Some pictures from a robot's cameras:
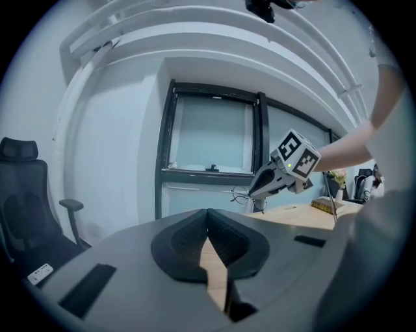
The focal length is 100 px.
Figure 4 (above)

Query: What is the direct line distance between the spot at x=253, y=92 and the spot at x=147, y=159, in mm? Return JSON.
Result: {"answer_mm": 1161}
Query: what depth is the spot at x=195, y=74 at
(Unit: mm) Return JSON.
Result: {"answer_mm": 674}
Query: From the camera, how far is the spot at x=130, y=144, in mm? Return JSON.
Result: {"answer_mm": 464}
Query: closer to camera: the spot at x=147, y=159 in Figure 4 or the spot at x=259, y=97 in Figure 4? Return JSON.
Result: {"answer": "spot at x=147, y=159 in Figure 4"}
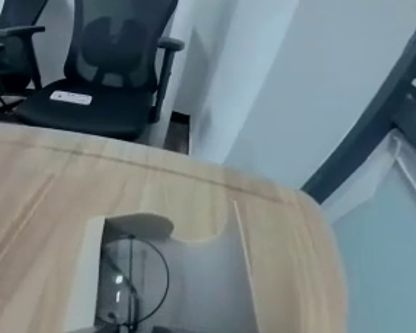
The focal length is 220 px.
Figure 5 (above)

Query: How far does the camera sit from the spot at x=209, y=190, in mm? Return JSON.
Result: {"answer_mm": 216}
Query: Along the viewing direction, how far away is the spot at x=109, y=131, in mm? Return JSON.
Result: {"answer_mm": 698}
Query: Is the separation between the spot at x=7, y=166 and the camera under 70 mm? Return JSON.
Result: {"answer": false}
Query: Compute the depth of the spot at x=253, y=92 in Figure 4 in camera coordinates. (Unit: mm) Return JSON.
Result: {"answer_mm": 832}
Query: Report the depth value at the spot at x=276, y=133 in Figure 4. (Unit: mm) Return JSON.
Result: {"answer_mm": 922}
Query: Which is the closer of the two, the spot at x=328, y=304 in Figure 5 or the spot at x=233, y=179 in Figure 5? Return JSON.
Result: {"answer": "spot at x=328, y=304 in Figure 5"}
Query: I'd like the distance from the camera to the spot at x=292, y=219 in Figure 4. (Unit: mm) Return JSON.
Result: {"answer_mm": 369}
